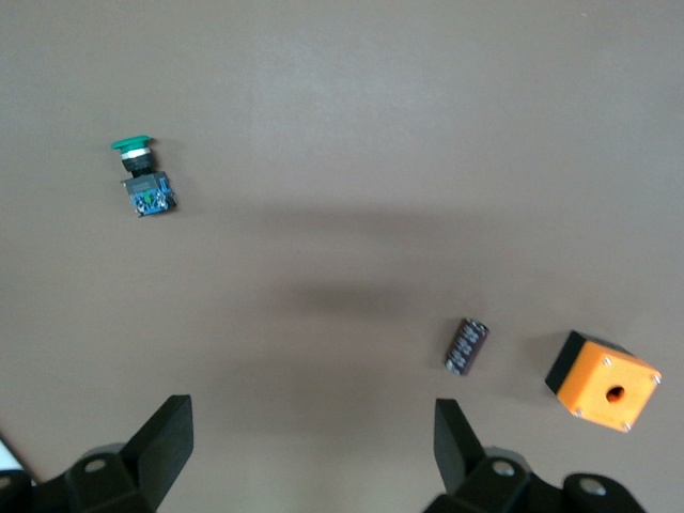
What's the range from the camera to the orange box located at column 603, row 382? 448 mm
What is the distance between the spot at pixel column 200, row 254 and the orange box located at column 603, row 382, measured point to point? 468 mm
For this image, determine the depth of the capacitor located at column 467, row 345. 475 mm
From this vantage point, how far off is the spot at pixel column 499, row 97? 427 mm
How far off is the spot at pixel column 399, row 257 from the capacitor located at column 467, row 345? 129 mm
